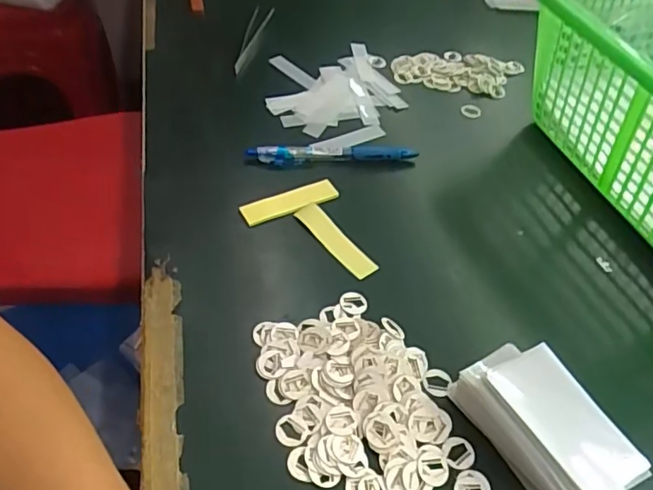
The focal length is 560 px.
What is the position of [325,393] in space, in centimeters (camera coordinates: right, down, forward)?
(-0.1, 8.7, 32.4)

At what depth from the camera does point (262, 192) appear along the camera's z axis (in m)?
0.44

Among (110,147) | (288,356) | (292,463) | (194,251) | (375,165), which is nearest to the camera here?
(292,463)

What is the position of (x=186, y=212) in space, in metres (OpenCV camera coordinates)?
(-0.106, -0.024, 0.416)

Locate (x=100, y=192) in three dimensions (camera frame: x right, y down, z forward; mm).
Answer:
(-403, -93, 974)

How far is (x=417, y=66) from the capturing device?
1.880 ft

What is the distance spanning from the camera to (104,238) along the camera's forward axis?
992 mm

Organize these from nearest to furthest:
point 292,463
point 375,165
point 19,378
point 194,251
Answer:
point 19,378 < point 292,463 < point 194,251 < point 375,165

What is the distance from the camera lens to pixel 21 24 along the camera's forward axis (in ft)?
3.62

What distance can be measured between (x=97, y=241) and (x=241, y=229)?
2.233 ft

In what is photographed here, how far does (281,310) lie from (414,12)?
99.8 centimetres

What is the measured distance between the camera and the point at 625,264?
1.463 feet

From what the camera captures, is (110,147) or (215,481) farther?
(110,147)

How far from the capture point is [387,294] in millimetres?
379

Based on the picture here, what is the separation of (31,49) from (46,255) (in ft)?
1.50

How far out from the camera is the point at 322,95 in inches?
20.43

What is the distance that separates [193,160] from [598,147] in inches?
12.41

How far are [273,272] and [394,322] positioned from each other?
0.09m

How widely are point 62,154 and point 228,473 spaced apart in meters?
0.83

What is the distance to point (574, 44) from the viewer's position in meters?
0.42

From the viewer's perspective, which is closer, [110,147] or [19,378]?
[19,378]

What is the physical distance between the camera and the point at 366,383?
32.6cm

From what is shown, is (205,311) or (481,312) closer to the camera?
(205,311)
